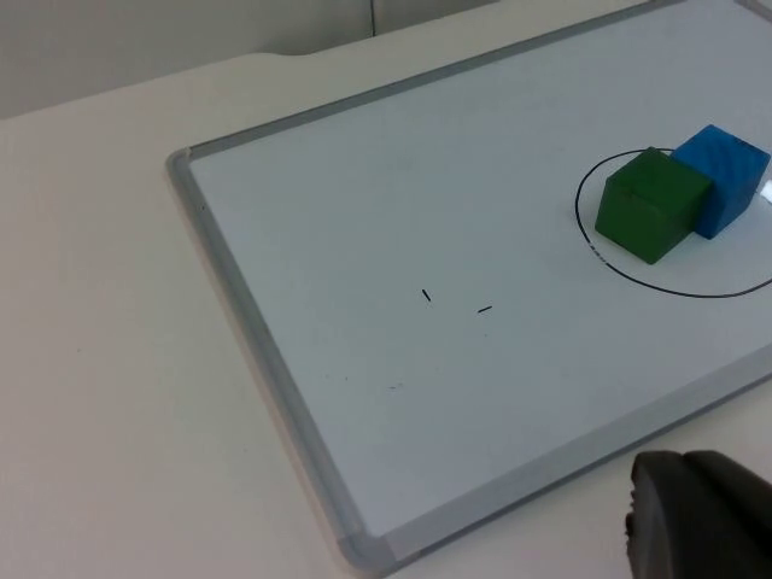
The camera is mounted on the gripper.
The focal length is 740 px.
Tell me the width of the green cube at (x=655, y=196) in the real world. Measure in centimetres. Round it.

approximately 7 centimeters

